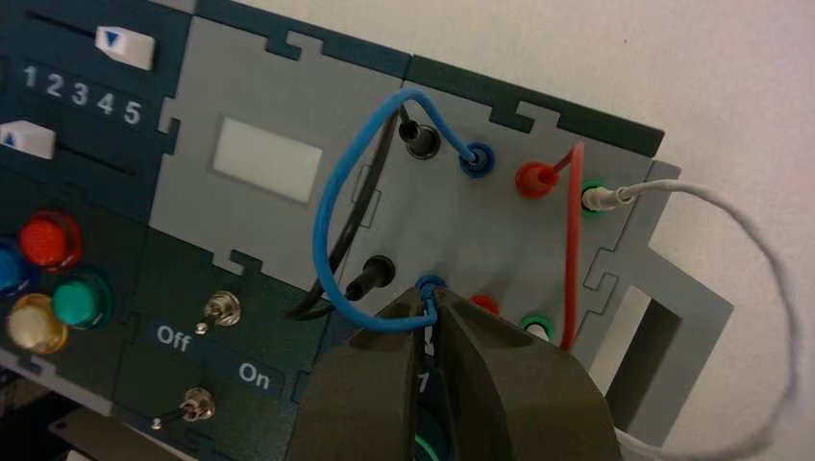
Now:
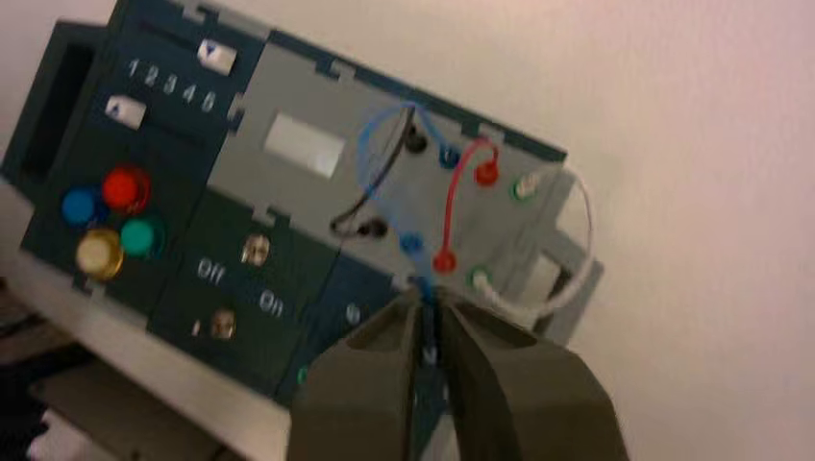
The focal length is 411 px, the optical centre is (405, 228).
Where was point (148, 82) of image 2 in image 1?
[51, 93]
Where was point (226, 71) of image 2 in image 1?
[144, 67]
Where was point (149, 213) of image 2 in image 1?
[85, 270]
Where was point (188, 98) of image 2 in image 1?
[106, 111]
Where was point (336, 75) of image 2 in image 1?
[296, 54]
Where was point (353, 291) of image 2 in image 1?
hidden
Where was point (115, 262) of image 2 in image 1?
[59, 333]
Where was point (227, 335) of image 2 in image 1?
[205, 418]
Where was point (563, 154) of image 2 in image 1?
[657, 134]
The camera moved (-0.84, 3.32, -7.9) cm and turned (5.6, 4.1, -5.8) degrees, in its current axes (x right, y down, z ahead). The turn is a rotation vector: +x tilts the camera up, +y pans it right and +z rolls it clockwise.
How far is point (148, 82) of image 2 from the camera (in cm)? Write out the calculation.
Match in image 1: (51, 93)
Lens distortion: small
Corrected for the turn = (51, 93) rotated by (-5.6, -4.1, 5.8) degrees = (24, 92)
Shift in x = 24 − 148 = -124 px
Pixels from centre = 24 − 405 = -381 px
Depth = (focal length × move right − pixels from centre × move ahead) ÷ shift = (411 × (-0.84) − (-381) × (-7.9)) ÷ (-124) = (-345.24 − 3009.9) ÷ (-124) = -3355.14 ÷ (-124) = 27.1 cm
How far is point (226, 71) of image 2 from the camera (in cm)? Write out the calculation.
Match in image 1: (144, 67)
Lens distortion: small
Corrected for the turn = (144, 67) rotated by (-5.6, -4.1, 5.8) degrees = (128, 78)
Shift in x = 128 − 226 = -98 px
Pixels from centre = 128 − 405 = -277 px
Depth = (focal length × move right − pixels from centre × move ahead) ÷ shift = (411 × (-0.84) − (-277) × (-7.9)) ÷ (-98) = (-345.24 − 2188.3) ÷ (-98) = -2533.54 ÷ (-98) = 25.9 cm
